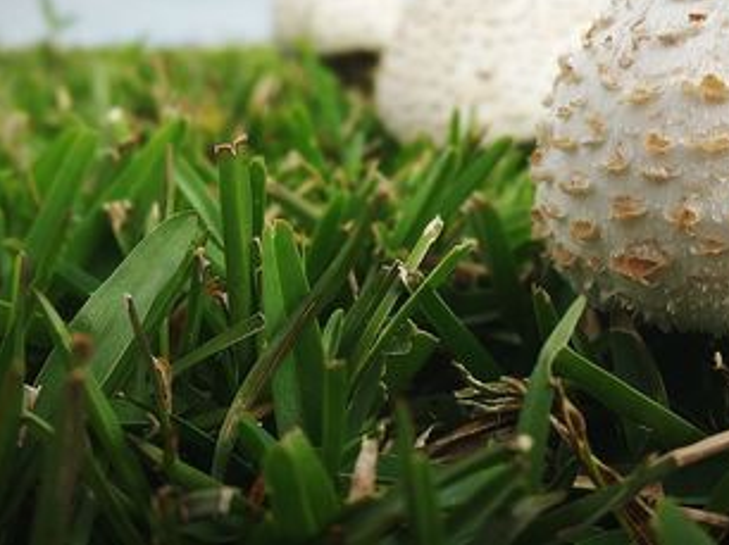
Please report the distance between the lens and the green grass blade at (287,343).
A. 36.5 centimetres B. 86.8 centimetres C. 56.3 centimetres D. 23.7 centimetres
D
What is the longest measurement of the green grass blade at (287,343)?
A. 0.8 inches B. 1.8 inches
B
